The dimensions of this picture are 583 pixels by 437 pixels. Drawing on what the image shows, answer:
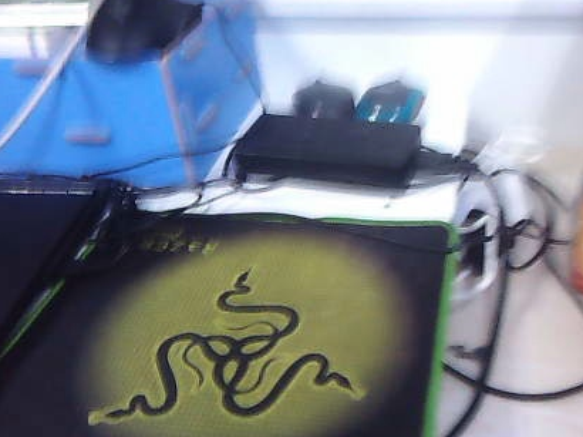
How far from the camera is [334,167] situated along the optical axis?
533 millimetres

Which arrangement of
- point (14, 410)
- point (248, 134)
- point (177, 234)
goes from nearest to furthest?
point (14, 410)
point (177, 234)
point (248, 134)

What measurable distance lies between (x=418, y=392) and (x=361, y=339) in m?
0.05

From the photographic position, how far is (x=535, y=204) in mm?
587

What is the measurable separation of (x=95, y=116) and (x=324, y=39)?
25.0cm

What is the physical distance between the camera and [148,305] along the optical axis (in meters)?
0.46

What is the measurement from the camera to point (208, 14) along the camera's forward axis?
23.10 inches

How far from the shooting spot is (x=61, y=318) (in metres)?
0.46

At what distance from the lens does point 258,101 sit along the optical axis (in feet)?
2.30

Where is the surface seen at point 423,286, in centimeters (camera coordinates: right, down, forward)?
(9.0, 4.7, 43.4)

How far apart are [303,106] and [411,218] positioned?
0.21 meters

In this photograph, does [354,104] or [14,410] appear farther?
[354,104]

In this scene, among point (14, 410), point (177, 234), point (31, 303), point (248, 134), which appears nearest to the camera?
point (14, 410)

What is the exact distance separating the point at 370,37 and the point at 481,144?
15.7 cm

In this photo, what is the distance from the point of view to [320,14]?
0.66 meters

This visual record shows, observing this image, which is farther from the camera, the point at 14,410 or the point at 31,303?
the point at 31,303

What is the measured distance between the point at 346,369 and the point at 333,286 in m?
0.08

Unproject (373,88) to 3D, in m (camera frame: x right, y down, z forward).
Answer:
(0.082, -0.129, 0.646)

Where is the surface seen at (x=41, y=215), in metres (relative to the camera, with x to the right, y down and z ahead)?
(-0.195, -0.002, 0.529)

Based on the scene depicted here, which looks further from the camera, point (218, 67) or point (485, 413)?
point (218, 67)

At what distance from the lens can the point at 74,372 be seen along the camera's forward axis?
0.41 meters

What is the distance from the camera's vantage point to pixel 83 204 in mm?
535

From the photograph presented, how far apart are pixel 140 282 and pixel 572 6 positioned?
1.507 feet
